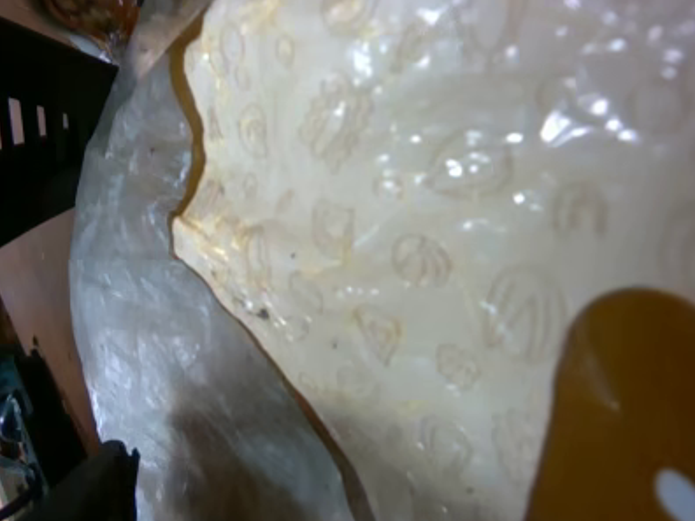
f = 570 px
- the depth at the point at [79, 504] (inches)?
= 2.6
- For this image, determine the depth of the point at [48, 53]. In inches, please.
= 4.5
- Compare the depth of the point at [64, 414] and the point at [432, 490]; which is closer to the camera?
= point at [432, 490]
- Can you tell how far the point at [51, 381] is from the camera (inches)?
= 16.1
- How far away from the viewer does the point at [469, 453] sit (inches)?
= 3.0
